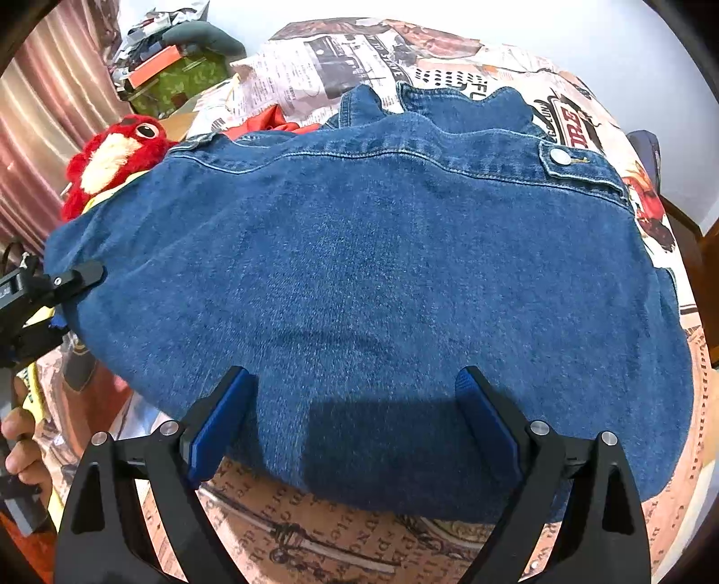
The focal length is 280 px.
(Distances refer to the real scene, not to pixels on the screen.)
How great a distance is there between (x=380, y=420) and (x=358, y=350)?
29 millimetres

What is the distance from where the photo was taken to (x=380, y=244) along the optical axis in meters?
0.128

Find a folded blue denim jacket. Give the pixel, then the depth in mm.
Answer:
(382,270), 123 mm

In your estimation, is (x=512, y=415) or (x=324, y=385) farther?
(x=324, y=385)

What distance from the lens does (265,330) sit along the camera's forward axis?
118 millimetres

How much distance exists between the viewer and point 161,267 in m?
0.146

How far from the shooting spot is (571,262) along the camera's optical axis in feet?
0.353

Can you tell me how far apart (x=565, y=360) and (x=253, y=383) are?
0.441 ft

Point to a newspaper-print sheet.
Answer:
(342, 54)

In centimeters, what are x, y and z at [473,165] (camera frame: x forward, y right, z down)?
(14.0, 7.4, -7.8)

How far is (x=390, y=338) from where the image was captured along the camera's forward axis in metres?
0.109

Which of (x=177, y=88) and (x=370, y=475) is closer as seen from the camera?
(x=370, y=475)

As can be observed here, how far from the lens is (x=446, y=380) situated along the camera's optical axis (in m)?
0.100

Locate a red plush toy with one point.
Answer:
(113,162)

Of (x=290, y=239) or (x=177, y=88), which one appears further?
(x=177, y=88)

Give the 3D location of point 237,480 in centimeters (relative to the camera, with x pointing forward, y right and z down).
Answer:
(10.7, -5.6, 9.2)

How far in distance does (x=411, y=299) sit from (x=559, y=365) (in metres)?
0.073

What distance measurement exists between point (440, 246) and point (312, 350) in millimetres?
75

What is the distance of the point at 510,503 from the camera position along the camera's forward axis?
0.042 metres

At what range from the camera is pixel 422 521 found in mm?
94
